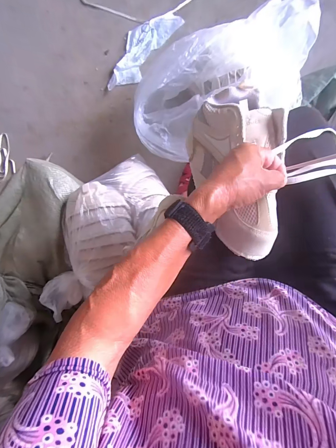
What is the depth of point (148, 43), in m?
0.81
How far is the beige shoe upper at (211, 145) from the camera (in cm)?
33.6
